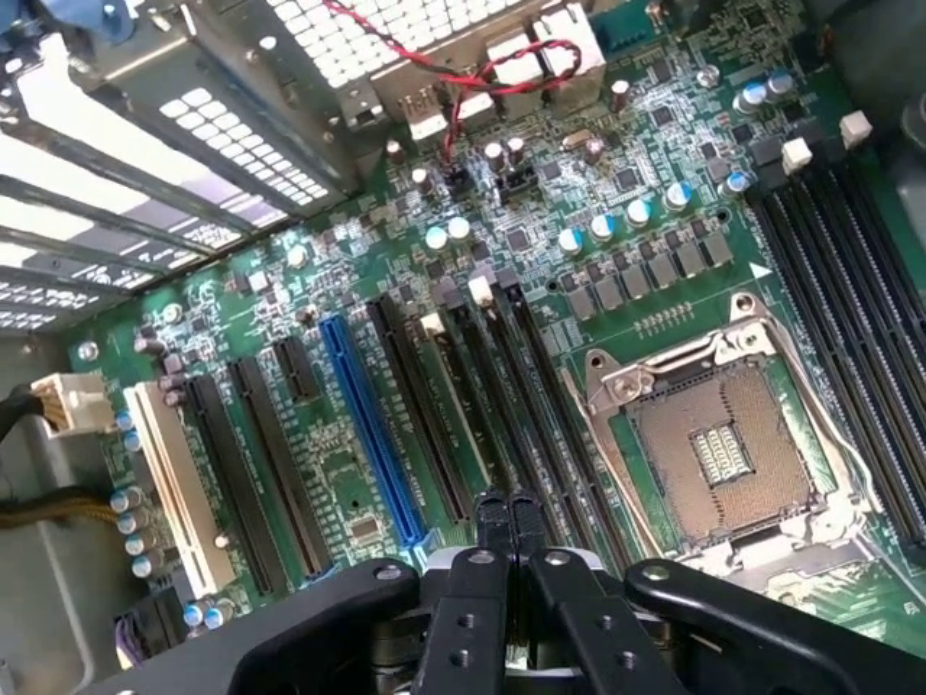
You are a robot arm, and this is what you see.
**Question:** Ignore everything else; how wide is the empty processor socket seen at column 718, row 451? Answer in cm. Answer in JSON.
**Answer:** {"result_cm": 4.9}

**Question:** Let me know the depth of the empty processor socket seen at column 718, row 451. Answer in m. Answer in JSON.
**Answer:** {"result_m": 0.204}

